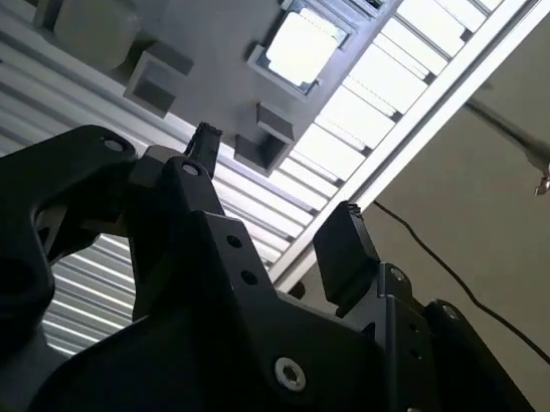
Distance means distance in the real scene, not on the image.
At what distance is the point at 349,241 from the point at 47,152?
0.09 meters

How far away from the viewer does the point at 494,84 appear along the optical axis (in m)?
1.18

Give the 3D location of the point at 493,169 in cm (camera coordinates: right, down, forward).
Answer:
(71.5, -12.1, 131.1)

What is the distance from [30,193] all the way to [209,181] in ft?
0.14

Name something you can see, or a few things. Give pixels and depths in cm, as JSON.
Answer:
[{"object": "cpu", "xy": [302, 45], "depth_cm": 28.7}]

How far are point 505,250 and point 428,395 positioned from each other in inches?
64.79

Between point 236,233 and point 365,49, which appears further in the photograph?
point 365,49

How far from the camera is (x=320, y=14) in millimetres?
282

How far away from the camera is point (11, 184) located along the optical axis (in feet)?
0.24

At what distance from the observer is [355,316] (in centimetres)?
11.0

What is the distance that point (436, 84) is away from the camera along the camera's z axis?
330 millimetres

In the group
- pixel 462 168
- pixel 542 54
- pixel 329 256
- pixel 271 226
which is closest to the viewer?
pixel 329 256

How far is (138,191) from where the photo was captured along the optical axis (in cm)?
9.9

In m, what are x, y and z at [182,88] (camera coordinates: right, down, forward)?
(-0.075, -0.095, 0.316)

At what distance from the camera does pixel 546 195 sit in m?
1.37

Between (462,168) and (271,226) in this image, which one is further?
(462,168)

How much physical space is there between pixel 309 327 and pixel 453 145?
52.24 inches

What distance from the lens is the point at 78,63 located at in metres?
0.31
